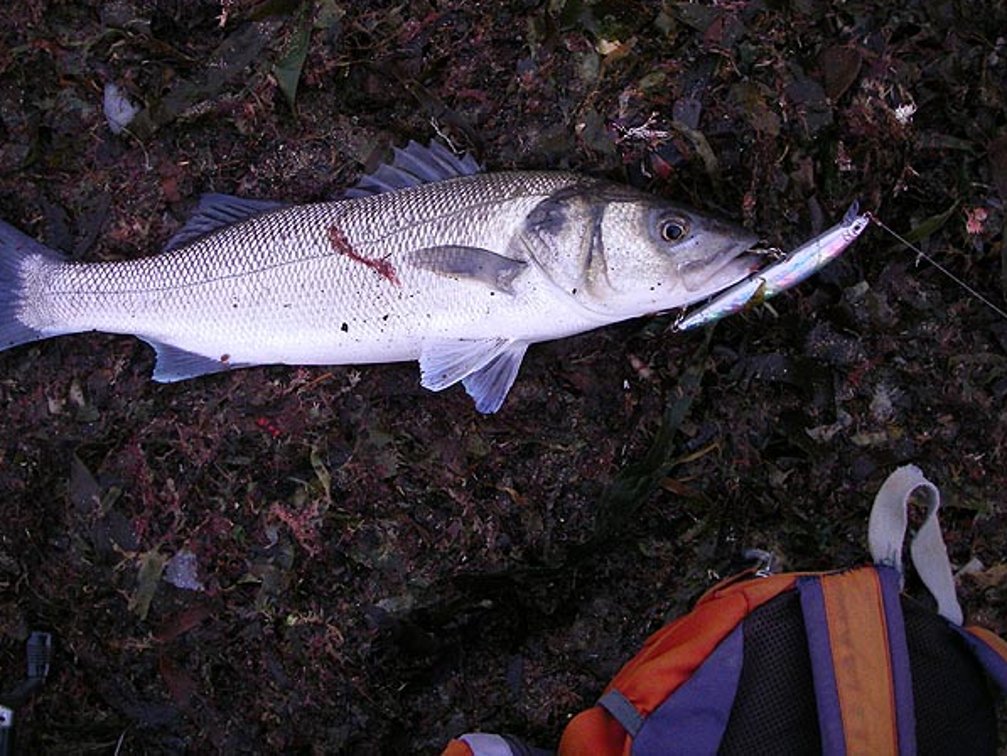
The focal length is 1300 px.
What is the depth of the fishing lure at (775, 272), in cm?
84.6
